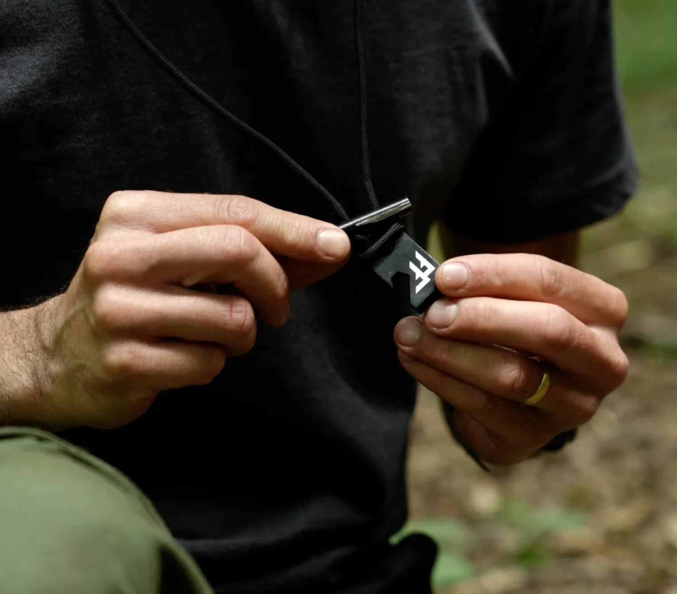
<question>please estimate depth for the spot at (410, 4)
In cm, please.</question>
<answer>54.0 centimeters</answer>
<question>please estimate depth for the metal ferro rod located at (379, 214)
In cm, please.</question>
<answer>45.5 centimeters</answer>
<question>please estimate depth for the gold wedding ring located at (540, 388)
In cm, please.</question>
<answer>47.8 centimeters</answer>
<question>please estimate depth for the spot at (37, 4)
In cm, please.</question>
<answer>47.2 centimeters</answer>
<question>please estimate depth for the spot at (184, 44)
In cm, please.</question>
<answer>49.5 centimeters</answer>
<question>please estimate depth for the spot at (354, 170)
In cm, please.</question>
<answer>54.0 centimeters</answer>
